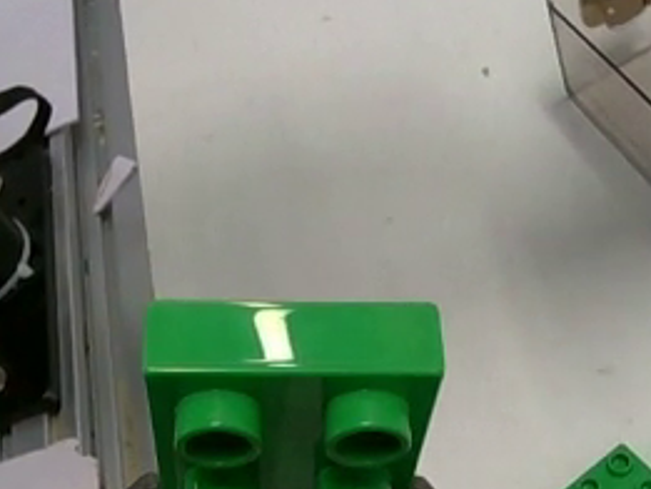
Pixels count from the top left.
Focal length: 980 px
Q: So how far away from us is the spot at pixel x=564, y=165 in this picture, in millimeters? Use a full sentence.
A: The distance from the camera to the spot at pixel x=564, y=165 is 494 millimeters.
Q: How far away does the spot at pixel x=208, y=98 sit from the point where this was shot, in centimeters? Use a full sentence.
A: The spot at pixel x=208, y=98 lies at roughly 62 centimeters from the camera.
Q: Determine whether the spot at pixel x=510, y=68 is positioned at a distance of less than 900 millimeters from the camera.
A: yes
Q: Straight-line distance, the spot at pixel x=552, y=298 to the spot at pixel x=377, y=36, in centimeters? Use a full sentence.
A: The estimated distance from the spot at pixel x=377, y=36 to the spot at pixel x=552, y=298 is 22 centimeters.
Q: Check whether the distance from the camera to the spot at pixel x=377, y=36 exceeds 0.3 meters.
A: yes
